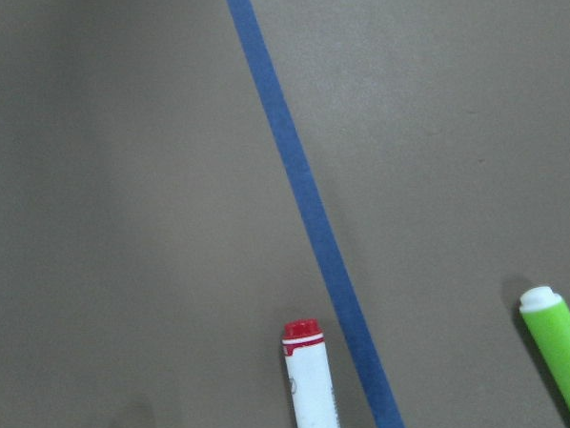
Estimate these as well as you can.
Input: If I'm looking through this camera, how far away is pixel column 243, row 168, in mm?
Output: 181 mm.
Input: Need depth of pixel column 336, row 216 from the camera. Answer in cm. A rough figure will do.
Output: 18 cm.
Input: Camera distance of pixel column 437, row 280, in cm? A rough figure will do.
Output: 17 cm.
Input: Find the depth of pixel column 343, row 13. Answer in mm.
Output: 190 mm.
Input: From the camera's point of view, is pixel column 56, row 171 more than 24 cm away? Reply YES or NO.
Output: NO.
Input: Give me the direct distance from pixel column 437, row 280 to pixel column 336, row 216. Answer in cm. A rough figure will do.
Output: 5 cm.
